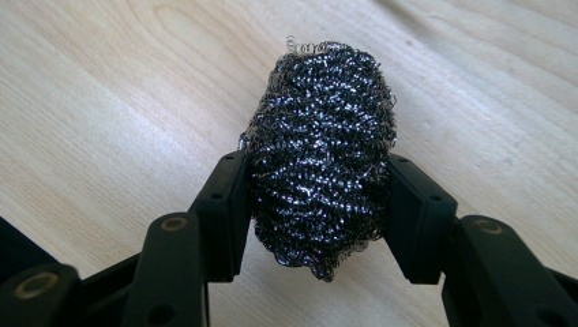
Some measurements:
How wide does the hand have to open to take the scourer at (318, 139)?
I'd estimate 3.7 centimeters.
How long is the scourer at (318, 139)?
My estimate is 5.9 centimeters.
